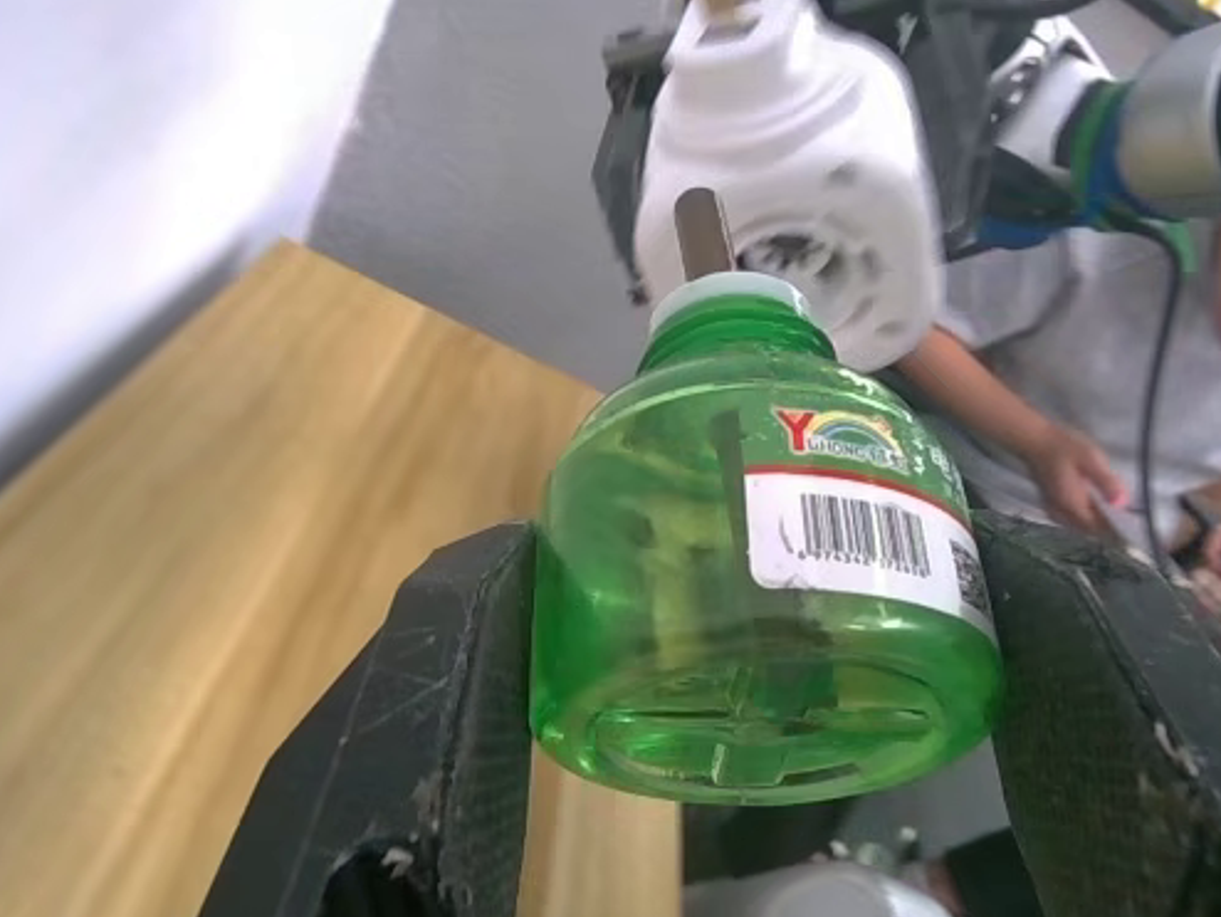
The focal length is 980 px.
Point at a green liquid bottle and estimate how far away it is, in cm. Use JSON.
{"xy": [764, 629], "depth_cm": 7.6}
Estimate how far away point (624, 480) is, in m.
0.089
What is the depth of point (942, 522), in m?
0.087
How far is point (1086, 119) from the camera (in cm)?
32.1
